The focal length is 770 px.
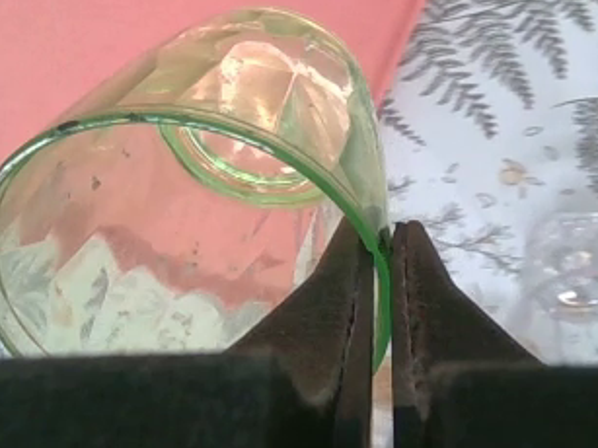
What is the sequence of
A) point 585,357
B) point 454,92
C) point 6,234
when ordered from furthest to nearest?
1. point 585,357
2. point 454,92
3. point 6,234

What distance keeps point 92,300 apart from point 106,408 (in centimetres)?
14.1

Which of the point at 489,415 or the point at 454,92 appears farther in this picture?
the point at 454,92

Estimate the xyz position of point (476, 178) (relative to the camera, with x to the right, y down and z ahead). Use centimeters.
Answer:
(7.5, -1.9, 31.6)

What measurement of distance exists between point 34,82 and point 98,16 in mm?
44

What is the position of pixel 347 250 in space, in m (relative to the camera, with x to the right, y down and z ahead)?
(0.008, 0.004, 0.124)

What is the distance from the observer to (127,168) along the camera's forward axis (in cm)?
18.5

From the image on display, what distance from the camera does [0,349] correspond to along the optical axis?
41.0cm

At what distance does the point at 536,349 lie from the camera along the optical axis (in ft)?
1.118

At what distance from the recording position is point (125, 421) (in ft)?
0.118

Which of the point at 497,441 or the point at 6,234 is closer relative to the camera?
the point at 497,441

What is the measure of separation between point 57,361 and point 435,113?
284 millimetres

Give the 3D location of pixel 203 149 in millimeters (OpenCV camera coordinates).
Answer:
(-24, -19, 198)

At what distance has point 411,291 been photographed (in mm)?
104

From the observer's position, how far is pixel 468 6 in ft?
0.949

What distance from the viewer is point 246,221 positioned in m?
0.200

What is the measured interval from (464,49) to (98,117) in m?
0.200

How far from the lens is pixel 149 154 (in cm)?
19.0

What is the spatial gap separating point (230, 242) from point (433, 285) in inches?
3.78

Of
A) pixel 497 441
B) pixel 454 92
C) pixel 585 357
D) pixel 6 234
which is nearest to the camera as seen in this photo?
pixel 497 441

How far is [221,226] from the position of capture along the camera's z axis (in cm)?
19.7

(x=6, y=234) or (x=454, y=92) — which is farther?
(x=454, y=92)

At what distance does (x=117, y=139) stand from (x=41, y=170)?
26 mm
